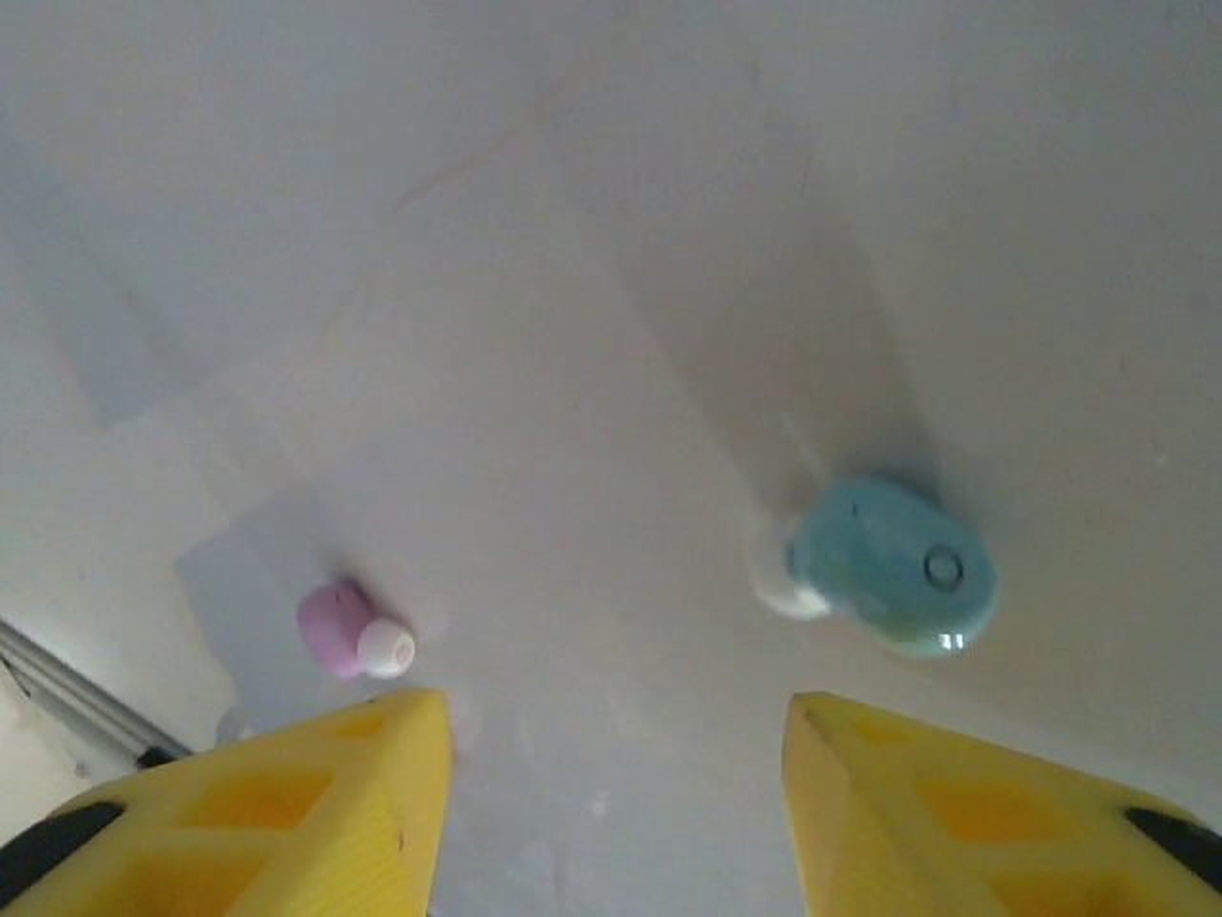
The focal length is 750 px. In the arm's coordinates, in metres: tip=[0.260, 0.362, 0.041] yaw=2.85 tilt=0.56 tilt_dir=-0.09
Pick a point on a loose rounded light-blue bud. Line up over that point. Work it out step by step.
Loose rounded light-blue bud: pixel (894, 566)
Spot straight below the gripper: (706, 606)
Error right in the picture ≈ 0.025 m
Error up in the picture ≈ 0.027 m
Picture right, in the arm's axes = (cos(yaw), sin(yaw)) = (cos(2.85), sin(2.85)) = (-0.958, 0.287)
Picture up, in the arm's axes = (-sin(yaw), cos(yaw)) = (-0.287, -0.958)
Move = error right * picture right + error up * picture up = 0.025 * (-0.958, 0.287) + 0.027 * (-0.287, -0.958) = (-0.032, -0.019) m
Target = tip + move = (0.260, 0.362) + (-0.032, -0.019) = (0.228, 0.343) m
Distance to move = sqrt((-0.032)^2 + (-0.019)^2) = 0.037 m
Lined up to begin with (within 0.02 m)? 0.037 >= 0.02, so no
